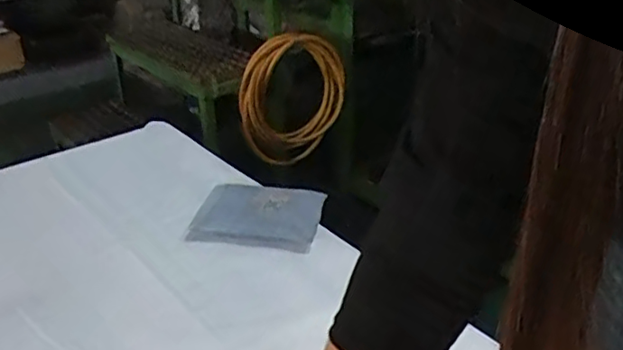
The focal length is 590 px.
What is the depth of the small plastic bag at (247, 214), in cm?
79.5
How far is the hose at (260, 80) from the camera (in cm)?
176.6
